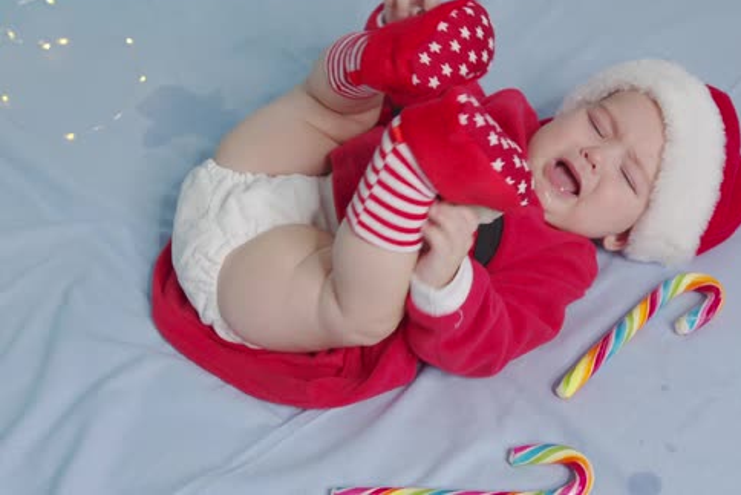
What depth would a depth sensor at the camera report for the red sock with white stars at column 437, row 169 (centimetres)? 94.9
length the rainbow striped candy cane at column 640, row 322 please
(in centimetres) 16.3
Let's figure out how wide the red sock with white stars at column 437, row 169 is. (in centimetres) 7.3
dist the red sock with white stars at column 437, row 169 to the santa hat at column 686, row 161 (centimetres)? 31.5
